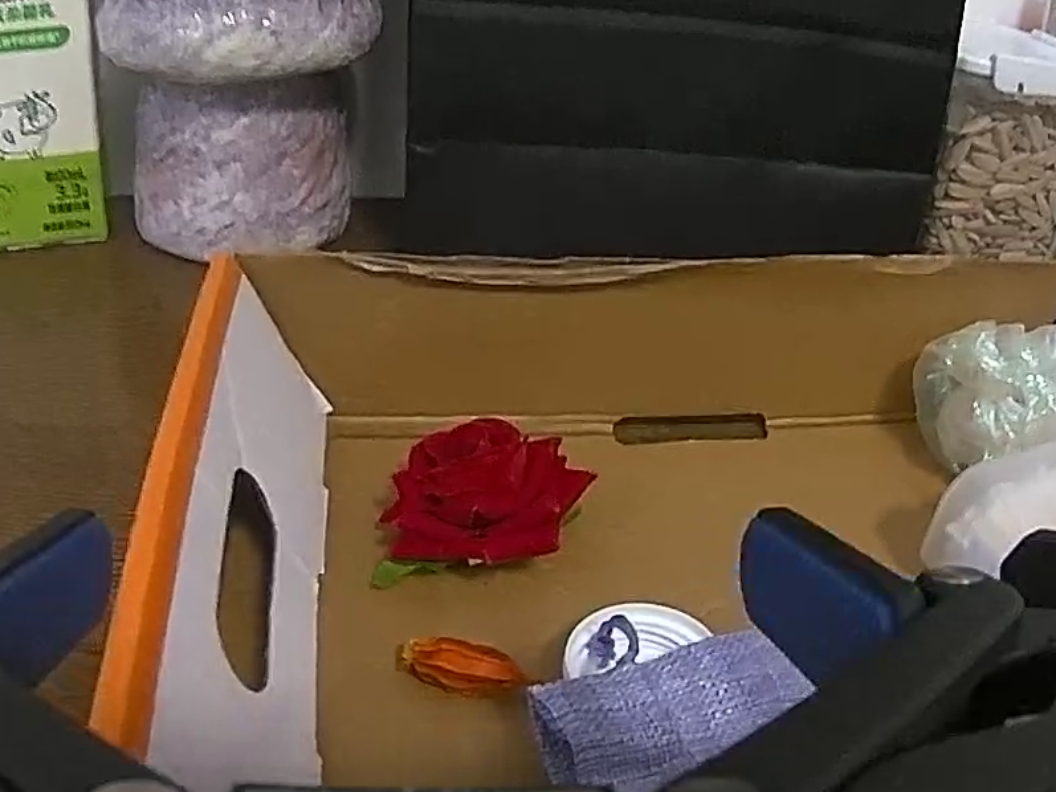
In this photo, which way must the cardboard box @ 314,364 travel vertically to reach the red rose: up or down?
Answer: down
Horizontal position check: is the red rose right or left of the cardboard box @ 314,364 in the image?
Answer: right
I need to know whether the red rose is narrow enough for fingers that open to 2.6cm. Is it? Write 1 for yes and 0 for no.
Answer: 0
